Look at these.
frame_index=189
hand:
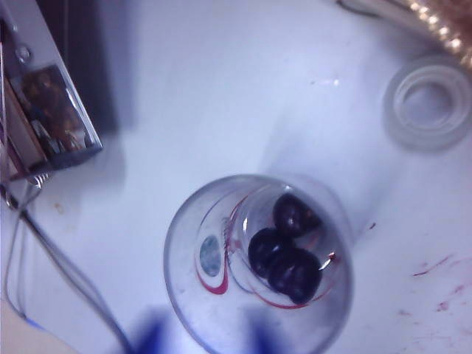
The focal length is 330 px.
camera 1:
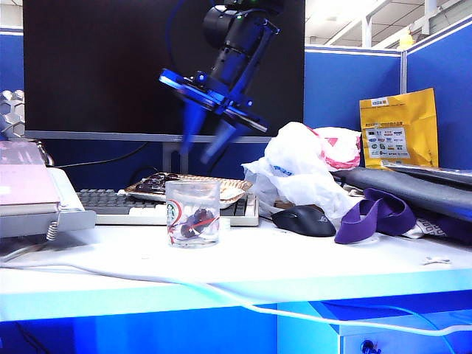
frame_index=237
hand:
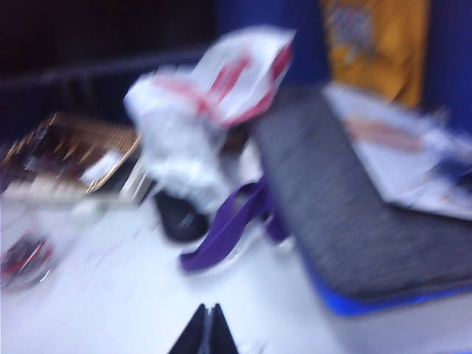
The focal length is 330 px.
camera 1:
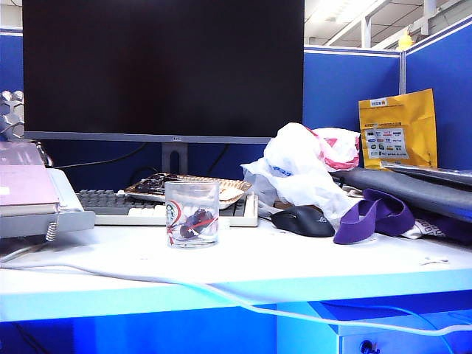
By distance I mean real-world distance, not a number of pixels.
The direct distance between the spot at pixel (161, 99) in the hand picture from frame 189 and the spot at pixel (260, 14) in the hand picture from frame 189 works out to 9.1 centimeters.
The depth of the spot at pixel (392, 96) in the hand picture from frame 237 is 60.6 centimeters.
